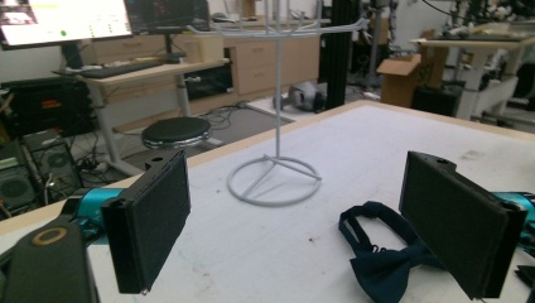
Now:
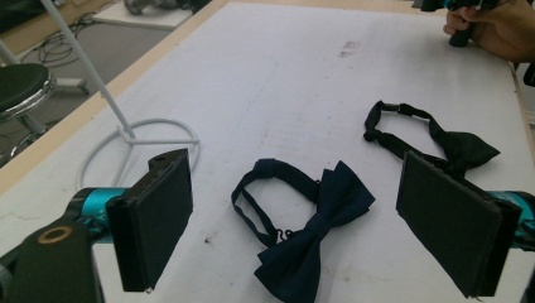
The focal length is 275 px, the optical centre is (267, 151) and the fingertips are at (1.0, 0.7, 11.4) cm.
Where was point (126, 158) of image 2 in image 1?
[265, 174]
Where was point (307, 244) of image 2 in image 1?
[399, 261]
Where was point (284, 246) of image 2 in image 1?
[378, 253]
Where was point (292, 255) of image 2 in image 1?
[383, 262]
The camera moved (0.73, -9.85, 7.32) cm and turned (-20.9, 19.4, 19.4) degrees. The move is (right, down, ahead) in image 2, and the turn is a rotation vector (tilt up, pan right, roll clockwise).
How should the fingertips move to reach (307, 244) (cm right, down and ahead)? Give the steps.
Match in image 1: (399, 261)
Lens distortion: small
Corrected for the turn = (399, 261) rotated by (20.9, -19.4, -19.4) degrees = (303, 123)
Shift in y = 123 - 244 = -121 px
Pixels from centre = 123 - 151 = -28 px
Depth = (focal length * move down - pixels from centre * move ahead) / shift = (275 * (-9.85) - (-28) * 7.32) / (-121) = (-2708.75 - (-204.96)) / (-121) = -2503.79 / (-121) = 20.7 cm
Right of the camera = (x - centre x) * depth / focal length = (307 - 267) * 20.7 / 275 = 3.0 cm
Down from the camera = (y - centre y) * depth / focal length = (244 - 151) * 20.7 / 275 = 7.0 cm
Offset = (right, down, depth) - fingertips = (3.0, 7.0, 20.7) - (1.0, 0.7, 11.4) = (2.0, 6.3, 9.3) cm
Is that point where the fingertips would close? no
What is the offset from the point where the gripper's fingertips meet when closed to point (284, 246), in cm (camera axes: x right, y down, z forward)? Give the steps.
Match in image 1: (378, 253)
Lens distortion: small
Corrected for the turn = (378, 253) rotated by (20.9, -19.4, -19.4) degrees = (286, 123)
Shift in y = 123 - 246 = -123 px
Pixels from centre = 123 - 151 = -28 px
Depth = (focal length * move down - pixels from centre * move ahead) / shift = (275 * (-9.85) - (-28) * 7.32) / (-123) = (-2708.75 - (-204.96)) / (-123) = -2503.79 / (-123) = 20.4 cm
Right of the camera = (x - centre x) * depth / focal length = (284 - 267) * 20.4 / 275 = 1.3 cm
Down from the camera = (y - centre y) * depth / focal length = (246 - 151) * 20.4 / 275 = 7.0 cm
Offset = (right, down, depth) - fingertips = (1.3, 7.0, 20.4) - (1.0, 0.7, 11.4) = (0.3, 6.3, 9.0) cm
Is that point where the fingertips would close? no
